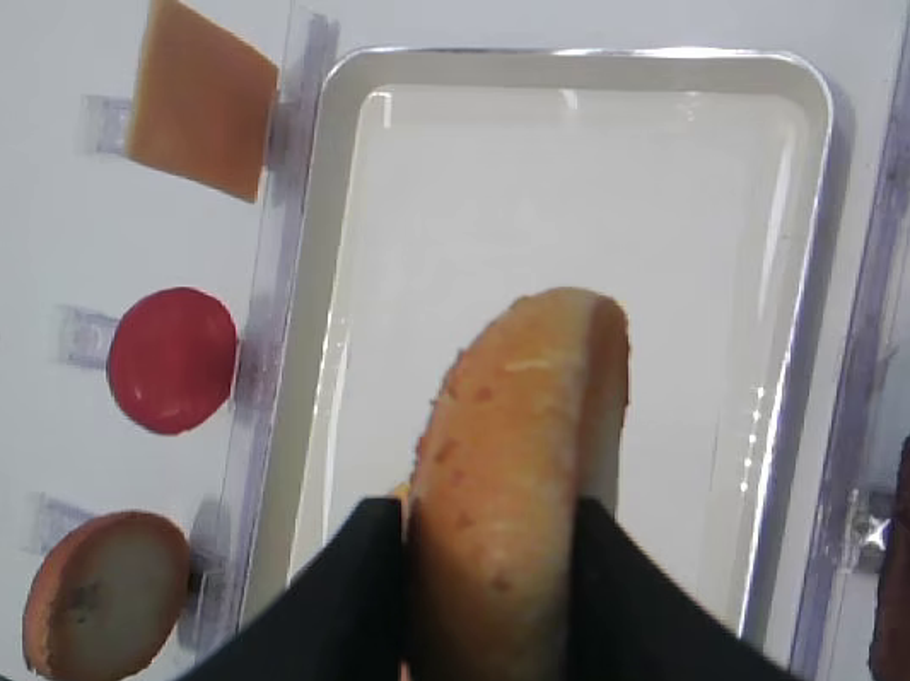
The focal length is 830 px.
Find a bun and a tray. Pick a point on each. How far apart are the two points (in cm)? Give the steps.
Bun: pixel (528, 417), depth ~ 10.8 cm
Tray: pixel (482, 178), depth ~ 42.7 cm
Offset in the image plane ~ 11.0 cm
Depth offset = 42.7 - 10.8 = 31.9 cm
Total distance = sqrt(offset in the image plane**2 + depth offset**2) = sqrt(11.0**2 + 31.9**2) = 33.7 cm
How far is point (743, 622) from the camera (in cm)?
36.2
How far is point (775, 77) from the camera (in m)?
0.356
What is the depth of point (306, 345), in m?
0.459
